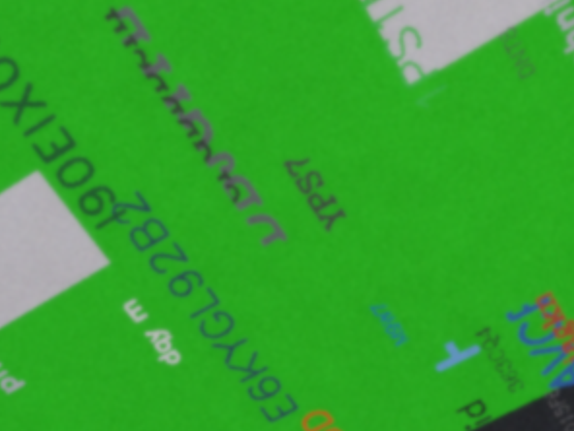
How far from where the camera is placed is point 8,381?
11.5 cm

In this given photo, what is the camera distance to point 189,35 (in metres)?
0.099

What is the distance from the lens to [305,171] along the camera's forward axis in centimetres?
10.4

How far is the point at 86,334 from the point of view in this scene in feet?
0.368

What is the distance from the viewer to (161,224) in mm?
107

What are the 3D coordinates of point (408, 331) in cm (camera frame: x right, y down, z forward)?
(1.3, 1.3, 11.1)

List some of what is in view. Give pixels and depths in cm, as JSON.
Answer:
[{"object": "book", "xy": [326, 296], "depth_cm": 11.0}]

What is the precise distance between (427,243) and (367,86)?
1.8 cm

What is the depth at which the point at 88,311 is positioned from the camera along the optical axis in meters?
0.111

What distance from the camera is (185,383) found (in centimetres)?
11.4

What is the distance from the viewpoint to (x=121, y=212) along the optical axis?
10.6 centimetres

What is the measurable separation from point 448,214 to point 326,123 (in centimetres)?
1.6

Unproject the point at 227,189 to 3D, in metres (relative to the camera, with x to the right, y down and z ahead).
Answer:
(-0.006, -0.003, 0.105)
